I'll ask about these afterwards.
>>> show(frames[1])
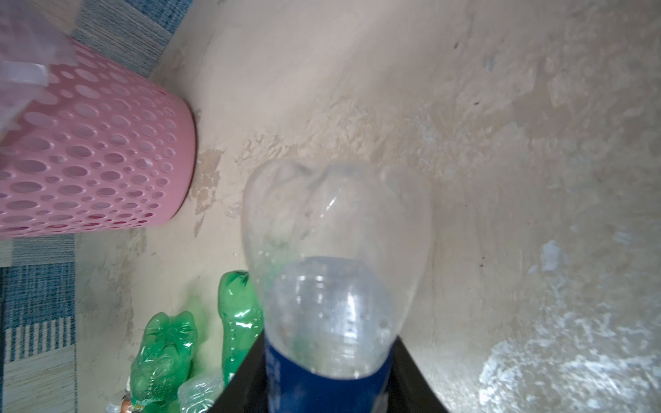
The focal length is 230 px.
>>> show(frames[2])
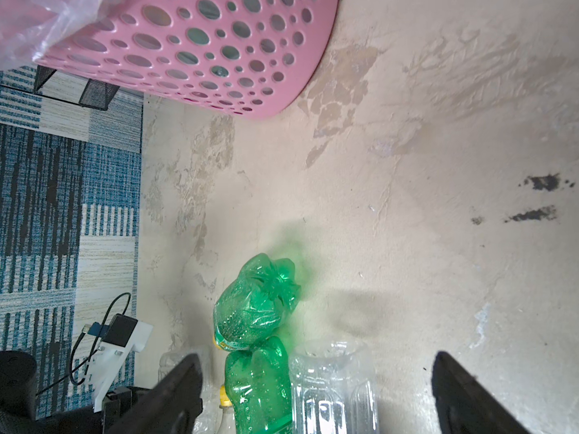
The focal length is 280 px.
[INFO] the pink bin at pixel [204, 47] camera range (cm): 21.4
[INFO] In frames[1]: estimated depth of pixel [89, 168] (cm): 23.4
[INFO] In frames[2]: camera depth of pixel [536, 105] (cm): 14.5
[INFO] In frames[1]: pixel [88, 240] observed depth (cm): 56.9
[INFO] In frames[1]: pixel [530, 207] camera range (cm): 13.7
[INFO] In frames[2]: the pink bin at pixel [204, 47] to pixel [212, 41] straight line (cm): 0.7
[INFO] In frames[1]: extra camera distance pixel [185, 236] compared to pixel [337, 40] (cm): 11.4
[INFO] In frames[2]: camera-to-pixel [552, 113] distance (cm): 13.9
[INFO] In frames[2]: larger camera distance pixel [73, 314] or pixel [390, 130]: pixel [73, 314]
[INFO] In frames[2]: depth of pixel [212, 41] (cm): 21.1
